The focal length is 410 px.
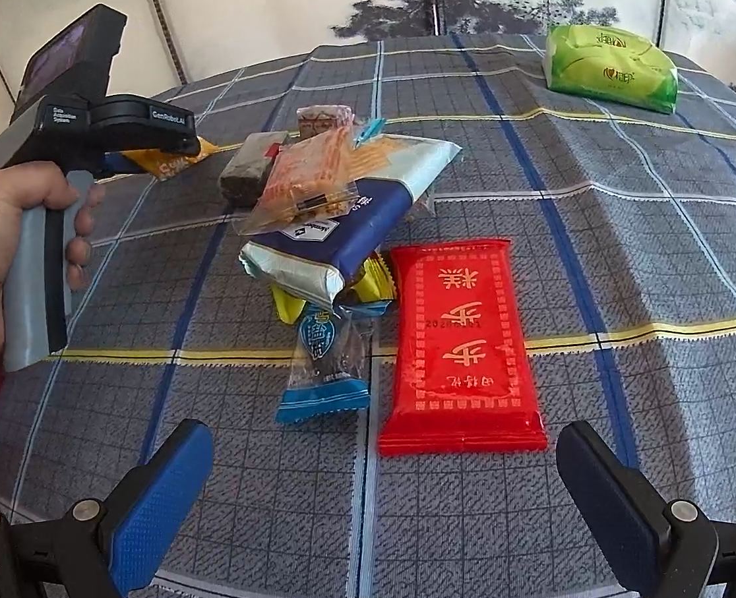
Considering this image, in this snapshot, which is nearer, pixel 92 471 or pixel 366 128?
pixel 92 471

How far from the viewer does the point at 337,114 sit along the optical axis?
0.783 feet

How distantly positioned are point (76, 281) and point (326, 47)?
491 millimetres

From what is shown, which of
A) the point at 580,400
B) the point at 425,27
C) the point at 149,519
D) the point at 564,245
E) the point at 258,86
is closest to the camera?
the point at 149,519

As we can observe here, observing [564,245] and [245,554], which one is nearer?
[245,554]

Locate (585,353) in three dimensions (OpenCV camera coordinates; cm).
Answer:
(9.8, 2.5, 16.3)

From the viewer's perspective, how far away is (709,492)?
10.8cm

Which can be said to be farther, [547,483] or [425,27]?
[425,27]

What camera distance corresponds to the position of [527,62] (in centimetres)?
39.2

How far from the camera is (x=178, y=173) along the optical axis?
32.7cm

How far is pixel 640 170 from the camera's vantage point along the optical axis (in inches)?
9.54

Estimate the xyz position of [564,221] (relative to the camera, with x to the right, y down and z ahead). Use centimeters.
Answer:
(11.6, -4.7, 21.7)

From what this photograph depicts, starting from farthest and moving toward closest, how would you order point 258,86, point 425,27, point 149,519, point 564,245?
point 425,27
point 258,86
point 564,245
point 149,519

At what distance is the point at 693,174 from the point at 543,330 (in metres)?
0.22

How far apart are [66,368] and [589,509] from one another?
0.28 meters

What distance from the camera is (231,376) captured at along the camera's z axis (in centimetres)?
18.7

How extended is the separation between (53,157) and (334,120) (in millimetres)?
169

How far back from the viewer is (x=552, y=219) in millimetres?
220

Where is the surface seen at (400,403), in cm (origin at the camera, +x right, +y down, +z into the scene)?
(1.2, 3.9, 15.0)

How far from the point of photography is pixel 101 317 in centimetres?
23.0

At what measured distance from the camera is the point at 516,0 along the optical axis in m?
0.55

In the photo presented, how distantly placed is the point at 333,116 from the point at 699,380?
255 mm

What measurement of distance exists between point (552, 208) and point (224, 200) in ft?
0.75
